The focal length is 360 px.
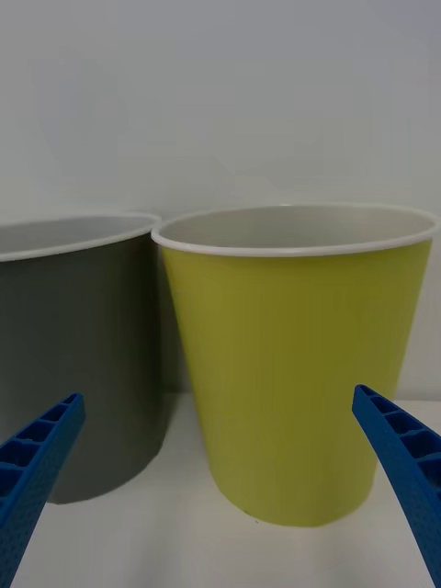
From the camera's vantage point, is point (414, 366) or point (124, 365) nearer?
point (124, 365)

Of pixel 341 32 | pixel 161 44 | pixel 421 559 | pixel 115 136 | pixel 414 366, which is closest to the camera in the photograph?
pixel 421 559

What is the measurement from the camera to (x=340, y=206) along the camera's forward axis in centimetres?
34.1

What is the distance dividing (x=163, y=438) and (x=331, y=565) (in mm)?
193

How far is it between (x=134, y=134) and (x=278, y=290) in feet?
0.902

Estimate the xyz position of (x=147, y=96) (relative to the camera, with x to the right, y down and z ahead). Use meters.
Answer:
(-0.072, -0.199, 0.358)

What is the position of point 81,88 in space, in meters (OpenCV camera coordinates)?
(-0.143, -0.214, 0.371)

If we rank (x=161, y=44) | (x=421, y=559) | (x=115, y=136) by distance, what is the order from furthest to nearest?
1. (x=115, y=136)
2. (x=161, y=44)
3. (x=421, y=559)

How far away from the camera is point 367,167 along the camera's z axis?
34.2cm

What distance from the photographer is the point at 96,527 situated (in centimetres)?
28.9

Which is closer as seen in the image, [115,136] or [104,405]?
[104,405]

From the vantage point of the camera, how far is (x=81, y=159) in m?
0.393

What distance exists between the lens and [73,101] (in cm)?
37.7

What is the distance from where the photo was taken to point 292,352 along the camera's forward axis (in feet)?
0.679

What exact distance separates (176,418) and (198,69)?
365 mm

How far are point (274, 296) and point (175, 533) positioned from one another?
0.217 metres

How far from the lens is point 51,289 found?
9.13 inches

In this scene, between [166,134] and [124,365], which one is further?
[166,134]

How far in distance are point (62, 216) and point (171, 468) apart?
0.988ft

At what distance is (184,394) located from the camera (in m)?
0.455

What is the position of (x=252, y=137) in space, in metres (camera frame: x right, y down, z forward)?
(0.032, -0.154, 0.352)

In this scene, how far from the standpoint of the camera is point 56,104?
381 millimetres

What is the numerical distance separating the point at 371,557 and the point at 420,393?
21.8cm
